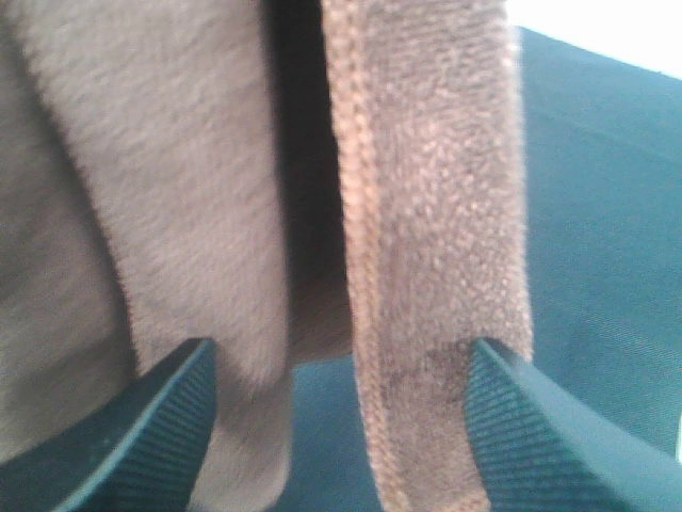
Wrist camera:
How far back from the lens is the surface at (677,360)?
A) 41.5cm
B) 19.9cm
A)

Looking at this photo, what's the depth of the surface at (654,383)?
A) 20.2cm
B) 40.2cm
B)

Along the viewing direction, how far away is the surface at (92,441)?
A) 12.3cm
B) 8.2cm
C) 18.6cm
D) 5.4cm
B)

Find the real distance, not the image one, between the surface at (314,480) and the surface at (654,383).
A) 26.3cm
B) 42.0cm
A)

